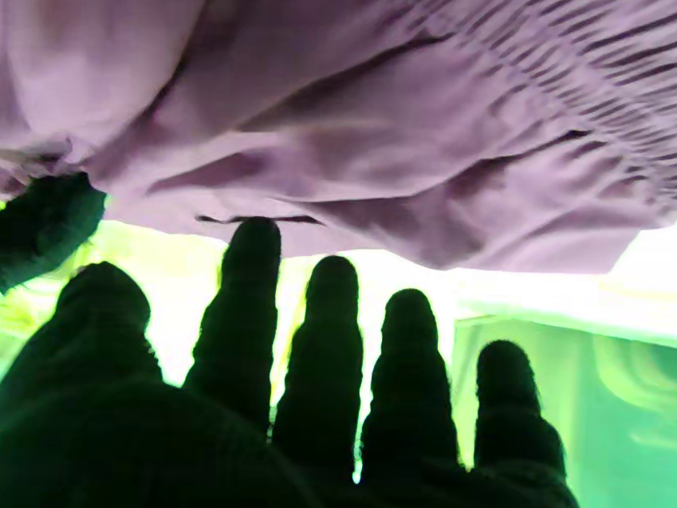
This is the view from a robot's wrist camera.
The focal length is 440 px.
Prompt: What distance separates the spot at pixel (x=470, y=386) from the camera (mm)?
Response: ~660 millimeters

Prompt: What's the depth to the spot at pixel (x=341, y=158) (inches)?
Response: ~6.5 inches

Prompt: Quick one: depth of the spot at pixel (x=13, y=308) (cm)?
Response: ~69.8 centimeters

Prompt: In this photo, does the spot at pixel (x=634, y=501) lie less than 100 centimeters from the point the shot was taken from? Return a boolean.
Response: True

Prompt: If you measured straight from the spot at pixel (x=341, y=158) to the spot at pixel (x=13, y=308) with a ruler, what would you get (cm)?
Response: ~78.6 centimeters

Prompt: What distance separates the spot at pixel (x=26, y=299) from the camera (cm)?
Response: ~70.7 centimeters

